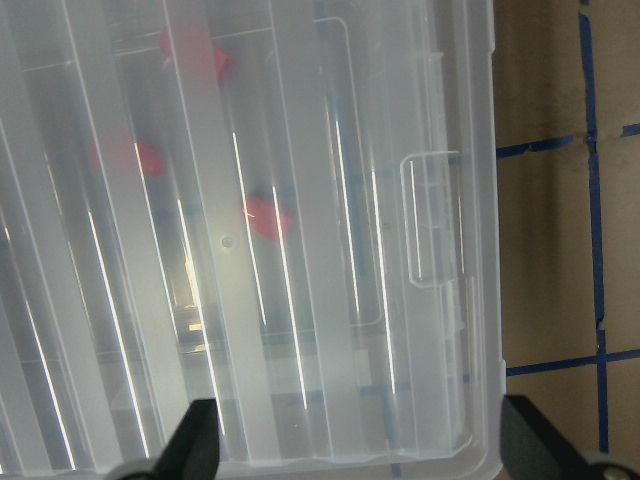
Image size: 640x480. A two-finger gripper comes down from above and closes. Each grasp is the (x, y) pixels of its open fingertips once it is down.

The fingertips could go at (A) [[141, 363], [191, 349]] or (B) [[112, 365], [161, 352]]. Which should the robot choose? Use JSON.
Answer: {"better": "B", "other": "finger_hits_object"}

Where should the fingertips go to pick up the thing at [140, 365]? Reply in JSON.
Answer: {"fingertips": [[124, 384], [166, 374]]}

